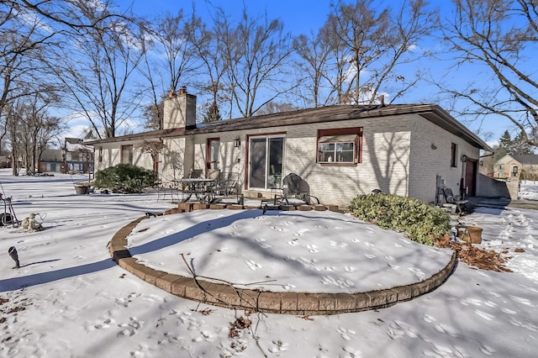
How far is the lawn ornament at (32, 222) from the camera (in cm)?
422.7
